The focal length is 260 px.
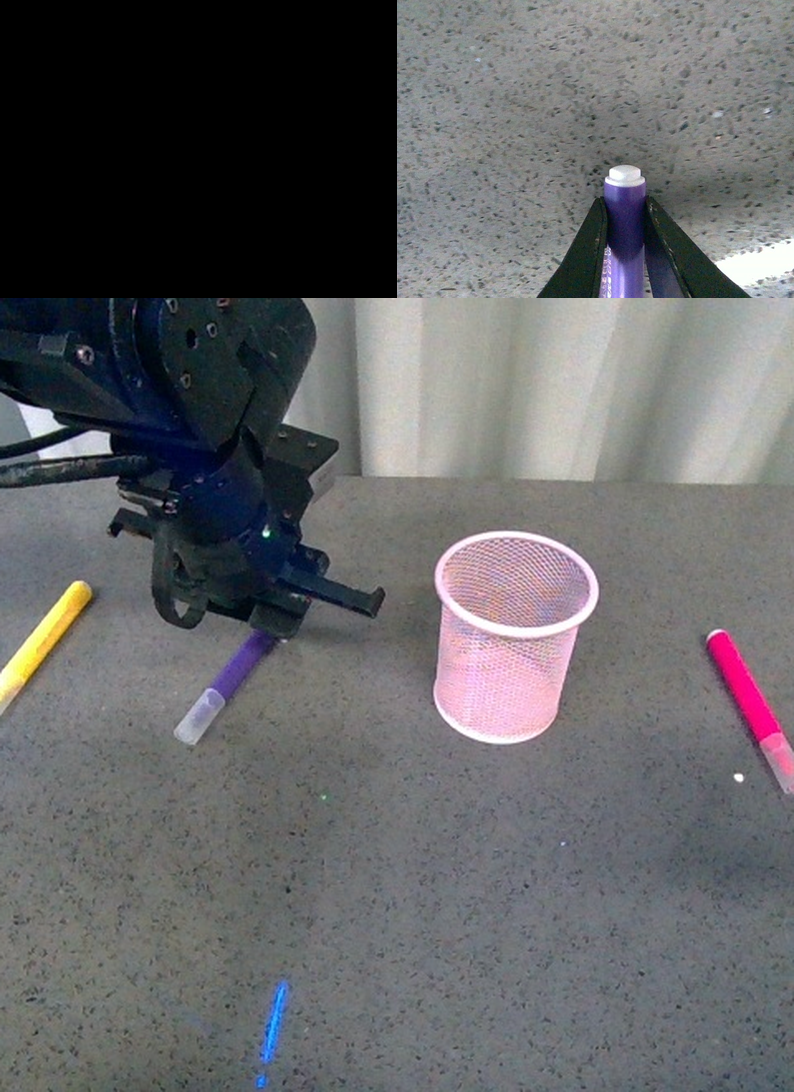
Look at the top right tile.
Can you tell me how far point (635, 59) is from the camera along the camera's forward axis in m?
0.099

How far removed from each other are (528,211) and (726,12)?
0.108 m

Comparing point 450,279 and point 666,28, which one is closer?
point 666,28

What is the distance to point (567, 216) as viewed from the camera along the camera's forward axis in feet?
0.355

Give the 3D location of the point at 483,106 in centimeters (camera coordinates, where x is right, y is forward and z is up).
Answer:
(-4.7, 11.0, 1.8)

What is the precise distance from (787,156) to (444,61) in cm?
14.1

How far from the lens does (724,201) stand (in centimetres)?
9.8

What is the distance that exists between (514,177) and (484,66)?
47 millimetres

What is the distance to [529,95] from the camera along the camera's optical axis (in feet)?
0.348

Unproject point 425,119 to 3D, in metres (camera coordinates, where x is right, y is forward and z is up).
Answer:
(-0.074, 0.115, 0.013)

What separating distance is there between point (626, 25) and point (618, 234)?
0.077 m

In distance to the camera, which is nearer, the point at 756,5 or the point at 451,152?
the point at 756,5

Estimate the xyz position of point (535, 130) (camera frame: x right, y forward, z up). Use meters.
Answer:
(-0.024, 0.107, 0.007)

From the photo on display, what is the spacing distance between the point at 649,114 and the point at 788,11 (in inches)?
2.30

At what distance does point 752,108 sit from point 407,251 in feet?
0.532

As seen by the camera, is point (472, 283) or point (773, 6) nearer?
point (773, 6)

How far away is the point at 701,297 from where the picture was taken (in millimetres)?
55

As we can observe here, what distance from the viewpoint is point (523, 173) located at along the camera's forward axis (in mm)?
109

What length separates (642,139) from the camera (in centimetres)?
10.1

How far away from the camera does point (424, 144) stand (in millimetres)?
116

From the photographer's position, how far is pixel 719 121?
9.6 cm
